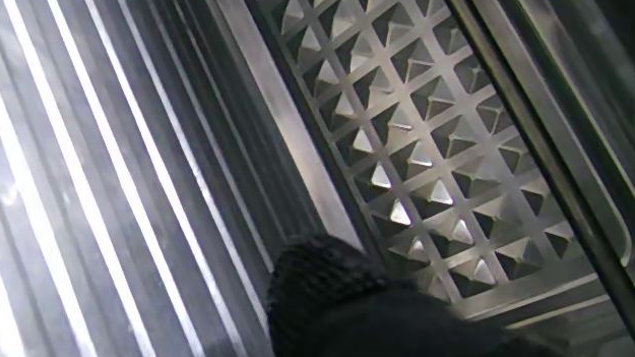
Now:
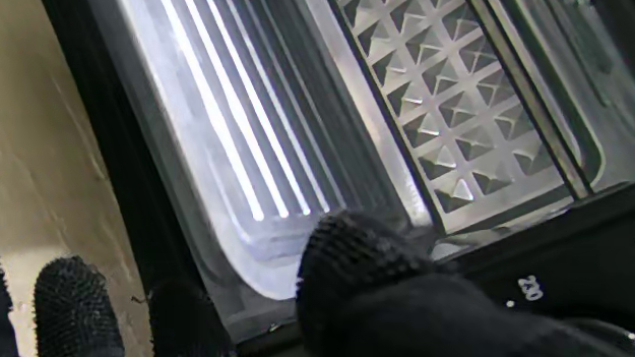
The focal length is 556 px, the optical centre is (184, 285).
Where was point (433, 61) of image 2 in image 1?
[444, 118]
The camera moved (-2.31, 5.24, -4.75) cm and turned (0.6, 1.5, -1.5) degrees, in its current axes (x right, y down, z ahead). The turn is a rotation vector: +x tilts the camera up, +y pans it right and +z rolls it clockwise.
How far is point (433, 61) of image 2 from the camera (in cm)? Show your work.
Match in image 1: (444, 118)
Lens distortion: small
Without the rotation = (444, 118) rotated by (-0.6, -1.5, 1.5) degrees = (430, 133)
Disparity in y = 133 − 61 = 72 px
Pixels from centre = 133 − 285 = -152 px
Depth = (focal length × move down − pixels from centre × move ahead) / disparity = (556 × 5.24 − (-152) × (-4.75)) / 72 = (2913.44 − 722) / 72 = 2191.44 / 72 = 30.4 cm
